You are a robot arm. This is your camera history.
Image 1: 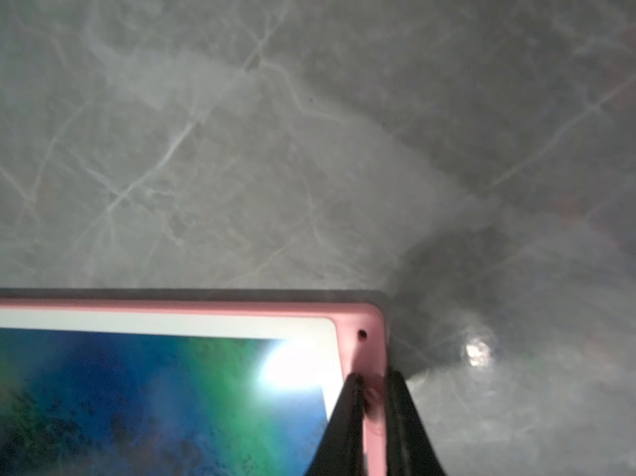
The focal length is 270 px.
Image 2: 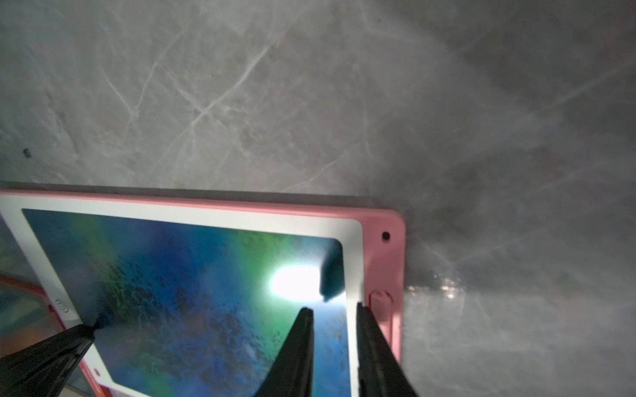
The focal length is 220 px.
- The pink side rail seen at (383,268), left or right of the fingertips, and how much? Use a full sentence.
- Seen from the wrist camera, the pink side rail seen at (383,268) is offset from the fingertips by 2.5 centimetres right.
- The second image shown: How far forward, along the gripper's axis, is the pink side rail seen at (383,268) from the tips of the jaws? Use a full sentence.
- The fingertips would draw level with the pink side rail seen at (383,268) after a forward move of 0.7 centimetres.
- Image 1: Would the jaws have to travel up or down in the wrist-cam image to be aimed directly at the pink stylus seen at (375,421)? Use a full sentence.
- For the fingers to point right at the pink stylus seen at (375,421), the wrist-cam view says move down.
